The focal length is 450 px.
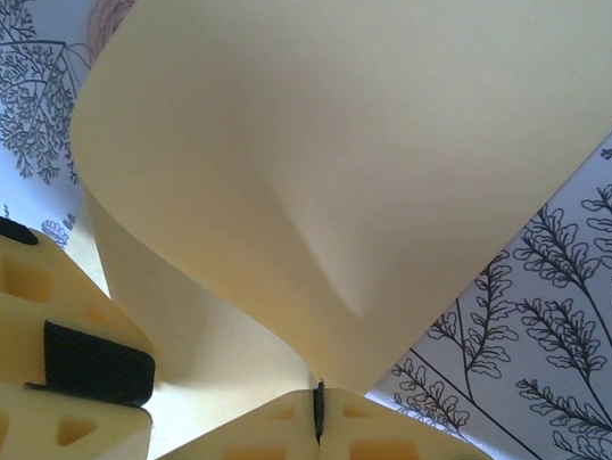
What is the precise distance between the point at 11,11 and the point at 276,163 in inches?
4.08

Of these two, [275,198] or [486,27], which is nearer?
[486,27]

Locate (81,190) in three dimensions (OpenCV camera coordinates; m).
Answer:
(-0.069, -0.012, 0.136)

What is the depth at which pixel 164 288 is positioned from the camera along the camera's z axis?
12.0 cm

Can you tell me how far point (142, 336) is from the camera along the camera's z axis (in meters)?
0.091

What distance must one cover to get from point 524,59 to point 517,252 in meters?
0.034

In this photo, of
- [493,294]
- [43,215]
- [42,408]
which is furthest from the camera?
[43,215]

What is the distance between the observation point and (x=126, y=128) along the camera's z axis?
0.400 feet

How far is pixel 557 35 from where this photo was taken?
74mm

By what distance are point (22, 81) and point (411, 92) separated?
0.124 meters

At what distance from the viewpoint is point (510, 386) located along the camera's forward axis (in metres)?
0.087

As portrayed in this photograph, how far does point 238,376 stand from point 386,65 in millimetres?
79

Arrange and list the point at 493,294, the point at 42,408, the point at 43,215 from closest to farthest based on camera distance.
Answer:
the point at 42,408 → the point at 493,294 → the point at 43,215

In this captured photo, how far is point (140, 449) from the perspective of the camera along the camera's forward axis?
7.8 centimetres

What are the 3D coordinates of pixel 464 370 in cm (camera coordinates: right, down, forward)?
(3.3, 2.9, 9.1)

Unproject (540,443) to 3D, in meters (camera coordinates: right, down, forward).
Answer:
(0.047, 0.043, 0.086)

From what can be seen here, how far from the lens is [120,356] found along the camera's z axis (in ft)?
0.279

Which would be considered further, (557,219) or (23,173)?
(23,173)

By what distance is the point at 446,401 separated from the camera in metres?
0.094

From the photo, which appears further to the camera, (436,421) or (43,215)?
(43,215)

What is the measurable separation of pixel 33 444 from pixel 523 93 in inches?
3.73

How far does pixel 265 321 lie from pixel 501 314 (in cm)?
5.4

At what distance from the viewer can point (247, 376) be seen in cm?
10.9
